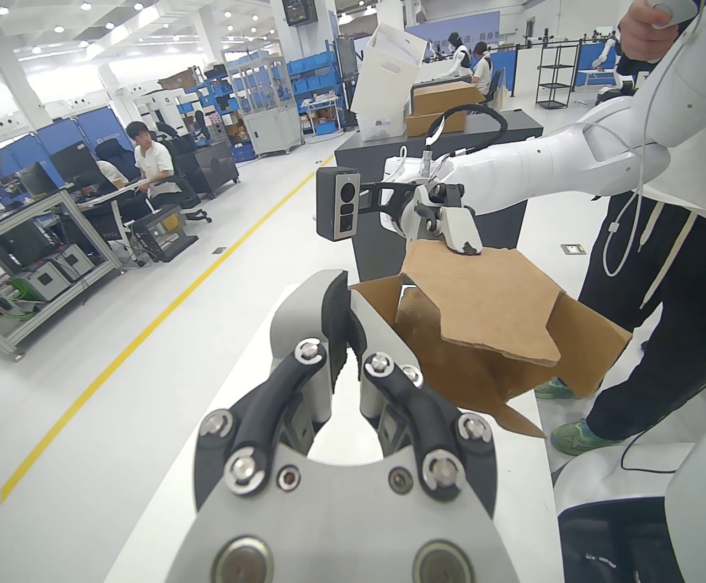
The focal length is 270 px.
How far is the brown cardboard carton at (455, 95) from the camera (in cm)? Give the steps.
Physical span: about 22.7 cm
Opposite edges: (412, 103), (480, 92)
Span in pixels = sqrt((480 - 412)^2 + (103 - 92)^2) = 69 px
Depth = focal length * physical span / span in pixels = 270 * 22.7 / 69 = 88.8 cm
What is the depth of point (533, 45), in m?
4.608
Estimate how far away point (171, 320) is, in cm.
186.8
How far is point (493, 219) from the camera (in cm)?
105.0
